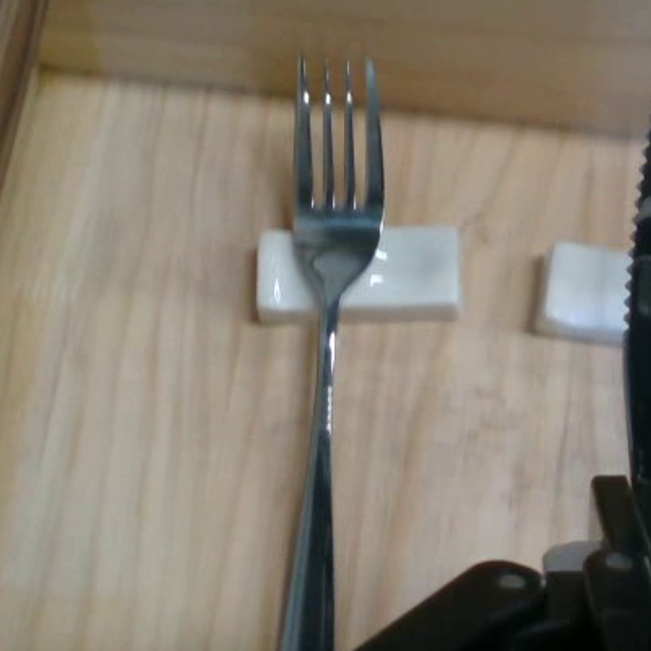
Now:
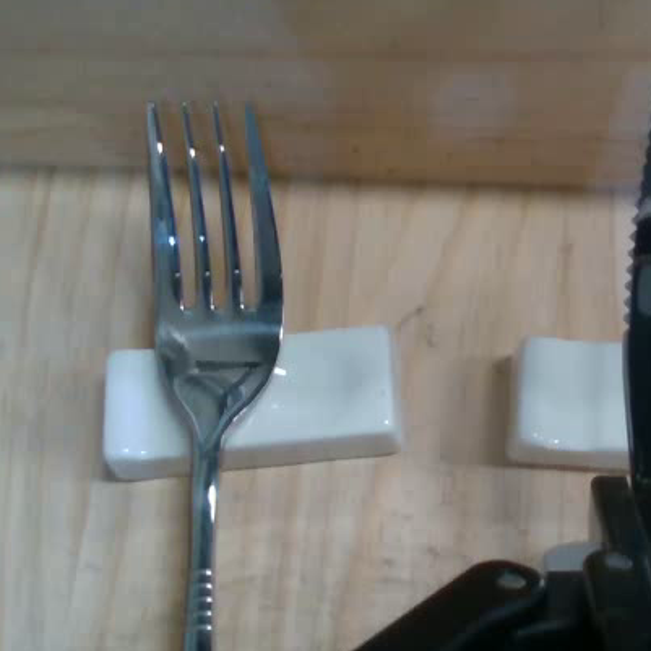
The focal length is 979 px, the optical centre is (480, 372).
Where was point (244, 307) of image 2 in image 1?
[356, 208]
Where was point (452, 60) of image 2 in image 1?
[519, 39]
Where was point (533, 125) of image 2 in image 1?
[573, 85]
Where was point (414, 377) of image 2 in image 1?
[472, 266]
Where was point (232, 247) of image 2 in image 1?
[350, 165]
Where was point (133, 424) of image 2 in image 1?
[277, 285]
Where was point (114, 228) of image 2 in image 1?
[255, 137]
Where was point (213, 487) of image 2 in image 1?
[333, 335]
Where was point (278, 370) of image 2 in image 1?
[378, 254]
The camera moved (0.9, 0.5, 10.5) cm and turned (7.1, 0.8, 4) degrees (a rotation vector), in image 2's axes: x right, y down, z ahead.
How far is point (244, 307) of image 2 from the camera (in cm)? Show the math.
Same point in image 1: (356, 208)
Lens distortion: small
With the camera's turn undone = (356, 208) rotated by (-7.1, -0.8, -4) degrees = (337, 340)
Parallax in x = 337 - 244 = 93 px
Pixels from centre = 337 - 480 = -143 px
Depth = (focal length · move right - pixels from centre · move ahead) / parallax = (979 · 0.9 - (-143) · 10.5) / 93 = (881.1 - (-1501.5)) / 93 = 2382.6 / 93 = 25.6 cm
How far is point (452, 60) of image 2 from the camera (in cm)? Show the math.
Same point in image 1: (519, 39)
Lens distortion: small
With the camera's turn undone = (519, 39) rotated by (-7.1, -0.8, -4) degrees = (486, 168)
Parallax in y = 168 - 60 = 108 px
Pixels from centre = 168 - 372 = -204 px
Depth = (focal length · move down - pixels from centre · move ahead) / parallax = (979 · 0.5 - (-204) · 10.5) / 108 = (489.5 - (-2142)) / 108 = 2631.5 / 108 = 24.4 cm
